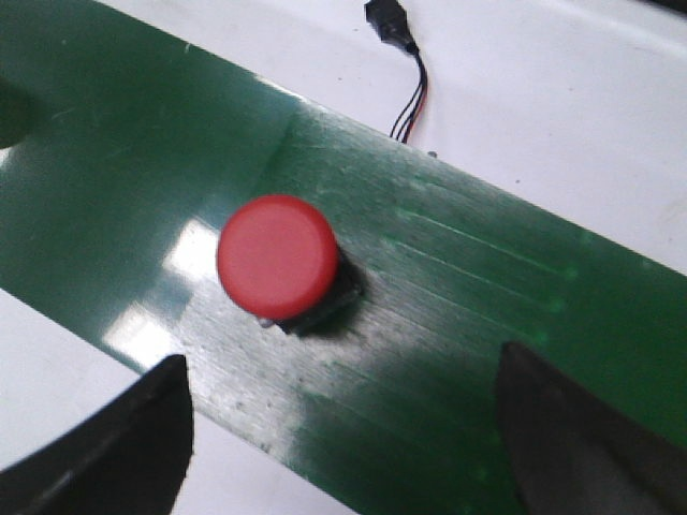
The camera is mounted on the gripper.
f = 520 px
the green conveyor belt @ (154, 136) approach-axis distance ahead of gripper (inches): 6
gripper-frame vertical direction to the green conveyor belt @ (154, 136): up
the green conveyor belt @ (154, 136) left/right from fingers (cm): 9 left
